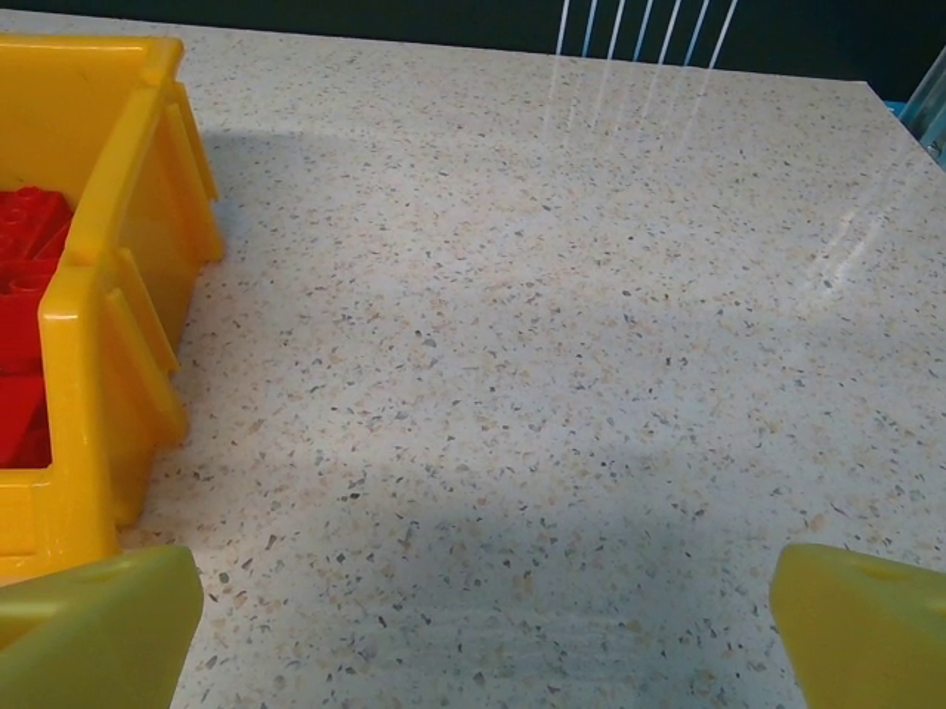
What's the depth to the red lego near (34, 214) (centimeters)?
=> Roughly 21.9 cm.
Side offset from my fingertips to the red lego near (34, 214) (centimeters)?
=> 17.1 cm left, approximately.
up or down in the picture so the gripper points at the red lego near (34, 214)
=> Move up in the image.
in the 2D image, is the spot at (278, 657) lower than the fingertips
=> Yes.
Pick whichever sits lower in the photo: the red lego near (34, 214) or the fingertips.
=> The fingertips are lower in the photo.
